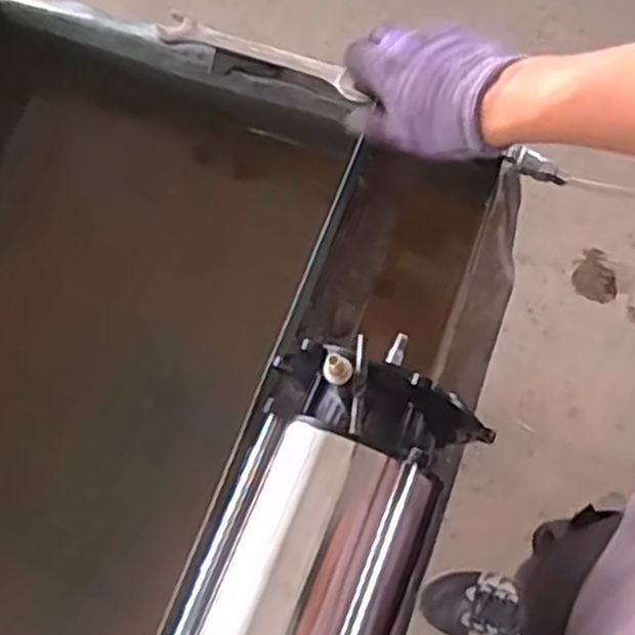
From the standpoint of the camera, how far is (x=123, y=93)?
84.4 cm

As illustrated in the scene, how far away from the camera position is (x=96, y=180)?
33.81 inches

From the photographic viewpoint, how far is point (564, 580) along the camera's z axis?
665mm

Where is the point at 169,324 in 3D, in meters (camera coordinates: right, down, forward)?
(-0.162, 0.006, 0.875)

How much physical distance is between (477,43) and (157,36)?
355 millimetres

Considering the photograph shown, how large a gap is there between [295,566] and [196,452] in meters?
0.399

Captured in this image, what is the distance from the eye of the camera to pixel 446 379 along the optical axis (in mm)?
622

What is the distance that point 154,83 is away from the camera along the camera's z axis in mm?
806

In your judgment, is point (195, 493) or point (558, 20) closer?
point (195, 493)

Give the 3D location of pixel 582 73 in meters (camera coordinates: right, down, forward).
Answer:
(0.161, -0.149, 0.460)

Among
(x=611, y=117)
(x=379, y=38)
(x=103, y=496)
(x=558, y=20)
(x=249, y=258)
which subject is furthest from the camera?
(x=558, y=20)

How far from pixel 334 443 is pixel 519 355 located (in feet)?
3.449

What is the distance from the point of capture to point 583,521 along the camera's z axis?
742mm

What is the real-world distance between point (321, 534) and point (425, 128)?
0.273 metres

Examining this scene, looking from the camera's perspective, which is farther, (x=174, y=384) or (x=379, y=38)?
(x=174, y=384)

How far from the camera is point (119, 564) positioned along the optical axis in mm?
799

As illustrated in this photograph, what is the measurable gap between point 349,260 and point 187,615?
0.982 ft

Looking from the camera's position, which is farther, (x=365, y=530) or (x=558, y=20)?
(x=558, y=20)

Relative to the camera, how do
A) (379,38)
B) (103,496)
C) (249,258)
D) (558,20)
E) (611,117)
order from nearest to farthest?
(611,117) → (379,38) → (103,496) → (249,258) → (558,20)

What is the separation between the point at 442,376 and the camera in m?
0.620

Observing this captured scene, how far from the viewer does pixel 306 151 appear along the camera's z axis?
83.7 cm

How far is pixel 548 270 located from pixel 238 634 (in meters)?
1.239

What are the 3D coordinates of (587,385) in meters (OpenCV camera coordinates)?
(0.504, 0.126, 1.450)
